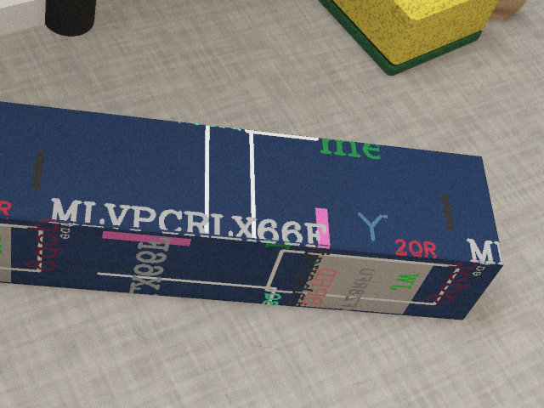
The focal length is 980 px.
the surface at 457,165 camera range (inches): 13.6
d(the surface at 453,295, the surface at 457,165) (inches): 1.8
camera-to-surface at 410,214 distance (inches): 12.9
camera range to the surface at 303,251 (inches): 12.4
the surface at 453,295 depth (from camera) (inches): 13.4
